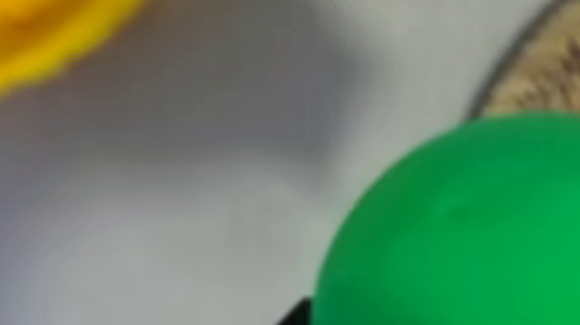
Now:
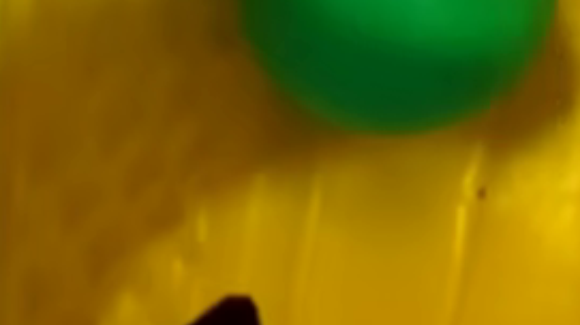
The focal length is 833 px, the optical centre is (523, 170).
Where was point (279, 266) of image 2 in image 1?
out of view
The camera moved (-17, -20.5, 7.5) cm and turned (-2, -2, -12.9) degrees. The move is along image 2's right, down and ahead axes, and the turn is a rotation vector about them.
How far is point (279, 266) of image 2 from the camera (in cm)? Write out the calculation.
Match in image 1: out of view, so can't triangulate
Depth ~ 21.7 cm
